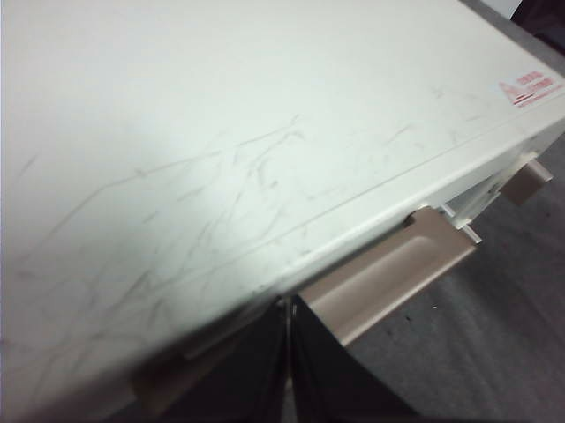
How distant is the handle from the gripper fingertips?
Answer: 46 millimetres.
